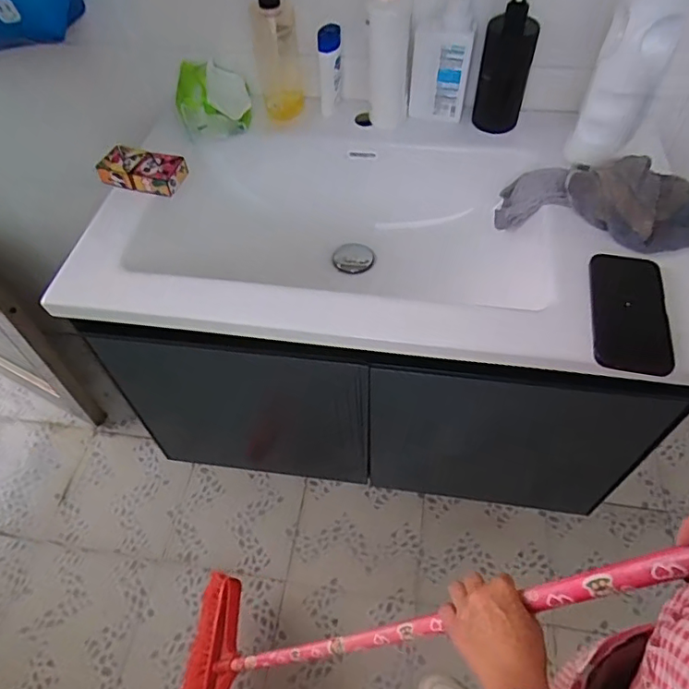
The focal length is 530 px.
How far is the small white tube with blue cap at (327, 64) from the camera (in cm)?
81.4
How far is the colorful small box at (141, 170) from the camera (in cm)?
76.9
